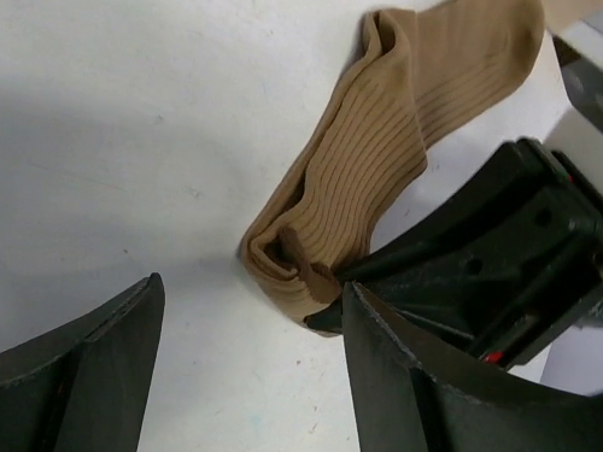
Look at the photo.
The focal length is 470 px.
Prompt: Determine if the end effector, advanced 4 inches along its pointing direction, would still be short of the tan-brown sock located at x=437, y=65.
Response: Yes

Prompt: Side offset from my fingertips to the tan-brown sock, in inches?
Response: 3.9 inches right

